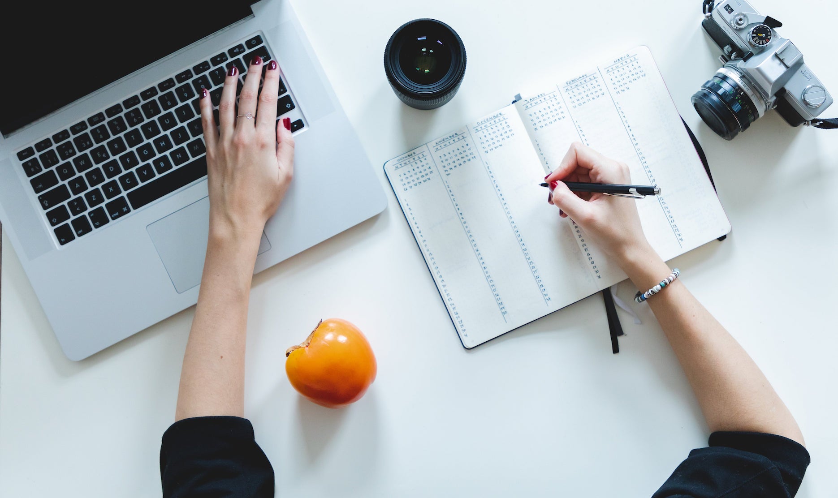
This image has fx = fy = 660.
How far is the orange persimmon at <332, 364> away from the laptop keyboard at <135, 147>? The orange persimmon at <332, 364> and the laptop keyboard at <135, 147> are 28.8cm apart.
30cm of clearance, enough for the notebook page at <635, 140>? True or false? true
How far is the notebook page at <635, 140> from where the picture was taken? Along the camera's viewing axis, the notebook page at <635, 140> is 67.5cm out.
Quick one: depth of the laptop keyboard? The laptop keyboard lies at roughly 64.2cm from the camera.
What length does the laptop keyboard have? Judging from the image, the laptop keyboard is about 26.9cm long.
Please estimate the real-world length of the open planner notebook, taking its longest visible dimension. At full length, the open planner notebook measures close to 29.7cm.
